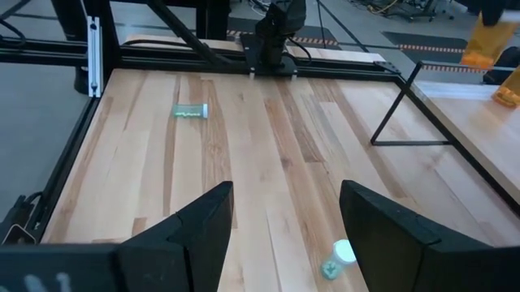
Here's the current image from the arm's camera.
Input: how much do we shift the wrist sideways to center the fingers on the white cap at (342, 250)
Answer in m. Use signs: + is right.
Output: +0.077
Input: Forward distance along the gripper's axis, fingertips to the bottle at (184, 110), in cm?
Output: 40.3
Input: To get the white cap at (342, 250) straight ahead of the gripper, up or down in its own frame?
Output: down
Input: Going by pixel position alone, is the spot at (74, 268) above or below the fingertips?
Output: below
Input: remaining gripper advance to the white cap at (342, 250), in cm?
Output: 13.7
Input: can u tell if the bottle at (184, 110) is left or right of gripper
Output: left
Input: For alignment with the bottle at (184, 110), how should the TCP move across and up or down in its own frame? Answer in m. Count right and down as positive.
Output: (-0.164, +0.057)
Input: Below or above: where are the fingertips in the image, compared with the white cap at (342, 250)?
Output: above
